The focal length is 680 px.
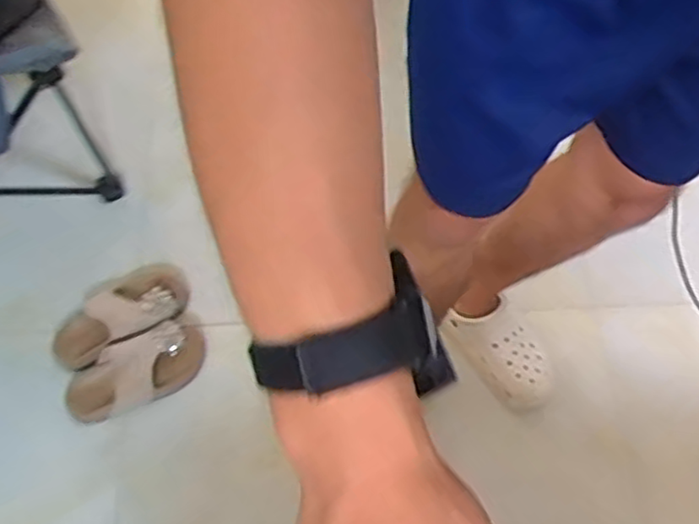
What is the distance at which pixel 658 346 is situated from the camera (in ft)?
3.821

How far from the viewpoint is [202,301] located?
1.257 meters

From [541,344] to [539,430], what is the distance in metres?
0.143

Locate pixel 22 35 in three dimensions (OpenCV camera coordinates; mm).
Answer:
(-601, -415, 1246)

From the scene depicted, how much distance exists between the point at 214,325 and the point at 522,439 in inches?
22.60

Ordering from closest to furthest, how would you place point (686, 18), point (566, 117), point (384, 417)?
point (384, 417) → point (686, 18) → point (566, 117)

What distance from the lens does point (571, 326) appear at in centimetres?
117.1

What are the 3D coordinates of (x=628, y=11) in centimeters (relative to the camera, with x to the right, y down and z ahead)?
(19.5, -17.5, 47.4)

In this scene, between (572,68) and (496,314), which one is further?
(496,314)

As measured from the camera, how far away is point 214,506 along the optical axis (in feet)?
3.455

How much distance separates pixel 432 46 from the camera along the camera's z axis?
1.610 feet

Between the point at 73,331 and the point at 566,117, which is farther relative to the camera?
the point at 73,331

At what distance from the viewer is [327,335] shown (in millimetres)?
245

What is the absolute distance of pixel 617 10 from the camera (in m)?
0.474

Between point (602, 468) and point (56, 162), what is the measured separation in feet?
4.209

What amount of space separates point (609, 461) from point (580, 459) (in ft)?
0.156

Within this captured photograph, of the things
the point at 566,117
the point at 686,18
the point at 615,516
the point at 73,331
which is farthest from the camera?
the point at 73,331

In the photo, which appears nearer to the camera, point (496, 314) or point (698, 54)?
point (698, 54)

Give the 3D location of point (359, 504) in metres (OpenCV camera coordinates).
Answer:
(0.004, 0.089, 0.249)

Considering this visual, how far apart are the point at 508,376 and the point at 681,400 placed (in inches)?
11.64

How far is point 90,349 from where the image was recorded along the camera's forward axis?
1.196 meters

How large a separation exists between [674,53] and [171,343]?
3.054ft

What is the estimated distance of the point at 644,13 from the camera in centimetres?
47.4
